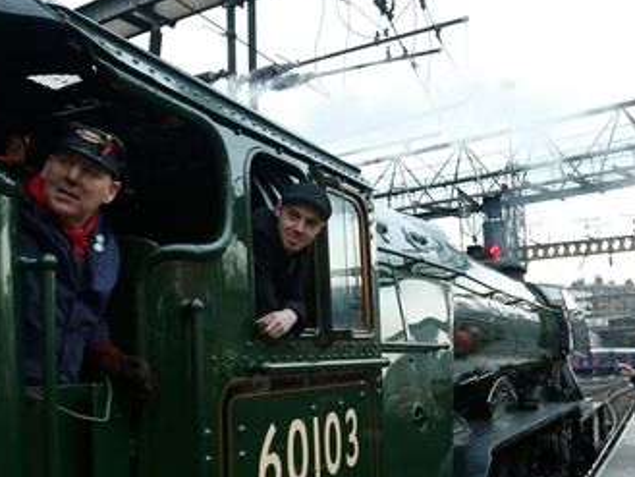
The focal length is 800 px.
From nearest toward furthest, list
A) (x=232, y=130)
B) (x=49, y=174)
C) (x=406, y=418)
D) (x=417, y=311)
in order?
(x=49, y=174)
(x=232, y=130)
(x=406, y=418)
(x=417, y=311)

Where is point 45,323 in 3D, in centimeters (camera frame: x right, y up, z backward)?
(-64, -20, -185)

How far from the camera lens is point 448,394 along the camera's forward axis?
498 centimetres

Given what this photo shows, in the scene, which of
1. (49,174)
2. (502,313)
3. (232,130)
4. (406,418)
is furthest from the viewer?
(502,313)

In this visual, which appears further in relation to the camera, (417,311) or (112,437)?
(417,311)

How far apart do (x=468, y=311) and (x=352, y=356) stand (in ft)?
13.8

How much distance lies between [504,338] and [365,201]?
17.1 ft

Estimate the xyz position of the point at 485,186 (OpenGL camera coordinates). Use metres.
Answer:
(5.35, 1.64, -26.63)

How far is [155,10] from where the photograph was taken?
10669mm

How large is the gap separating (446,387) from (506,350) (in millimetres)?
3925

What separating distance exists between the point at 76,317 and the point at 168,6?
29.9 ft

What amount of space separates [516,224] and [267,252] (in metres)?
24.5

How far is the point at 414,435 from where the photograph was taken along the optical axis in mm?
4276

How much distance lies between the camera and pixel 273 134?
316 centimetres

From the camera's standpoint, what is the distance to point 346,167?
12.6 ft

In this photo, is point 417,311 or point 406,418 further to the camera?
point 417,311

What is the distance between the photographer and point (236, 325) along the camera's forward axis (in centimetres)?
267

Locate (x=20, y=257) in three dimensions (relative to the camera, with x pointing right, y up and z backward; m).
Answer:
(-0.71, -0.05, -1.88)

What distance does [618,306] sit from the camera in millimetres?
64173

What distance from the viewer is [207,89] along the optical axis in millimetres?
2769

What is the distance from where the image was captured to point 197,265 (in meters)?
2.52

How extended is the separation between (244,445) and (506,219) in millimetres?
23836

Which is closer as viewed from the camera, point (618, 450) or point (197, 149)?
point (197, 149)
